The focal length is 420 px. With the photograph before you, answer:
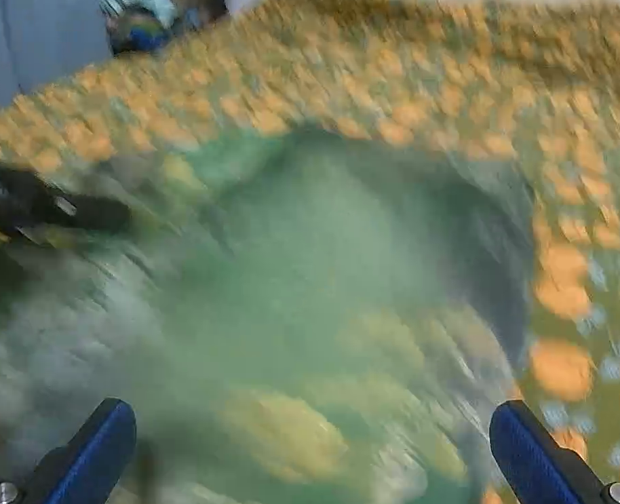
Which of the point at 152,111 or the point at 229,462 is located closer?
the point at 229,462

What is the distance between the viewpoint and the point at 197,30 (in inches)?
78.48

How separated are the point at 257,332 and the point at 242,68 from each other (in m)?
0.913

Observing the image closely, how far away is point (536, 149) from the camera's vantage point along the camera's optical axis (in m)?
0.504

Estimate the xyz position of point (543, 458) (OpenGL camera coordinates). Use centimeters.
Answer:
(5.4, -4.6, -7.6)

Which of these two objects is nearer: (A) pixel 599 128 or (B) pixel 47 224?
(B) pixel 47 224

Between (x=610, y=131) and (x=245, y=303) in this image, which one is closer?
(x=245, y=303)

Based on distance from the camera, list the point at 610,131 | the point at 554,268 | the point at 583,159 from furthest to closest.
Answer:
the point at 610,131 → the point at 583,159 → the point at 554,268

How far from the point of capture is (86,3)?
147.8 cm

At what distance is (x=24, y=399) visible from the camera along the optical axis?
12.0cm

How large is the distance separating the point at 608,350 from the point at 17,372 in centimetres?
32.9

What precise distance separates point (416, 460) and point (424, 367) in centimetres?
3.7

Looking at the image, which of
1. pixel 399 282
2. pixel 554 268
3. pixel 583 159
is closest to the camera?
pixel 399 282

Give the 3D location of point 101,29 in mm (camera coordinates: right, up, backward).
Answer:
(-979, 1074, -1601)

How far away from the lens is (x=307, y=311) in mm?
157

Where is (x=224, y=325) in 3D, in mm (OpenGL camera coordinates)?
(-31, -26, -149)

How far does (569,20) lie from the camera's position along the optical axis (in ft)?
3.294

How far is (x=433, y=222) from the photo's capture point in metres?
0.207

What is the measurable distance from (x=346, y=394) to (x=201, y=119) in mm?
591

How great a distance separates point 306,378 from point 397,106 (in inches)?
23.55

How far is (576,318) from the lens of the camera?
9.84 inches

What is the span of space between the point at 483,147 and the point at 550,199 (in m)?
0.142

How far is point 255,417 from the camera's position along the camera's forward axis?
12.5 centimetres
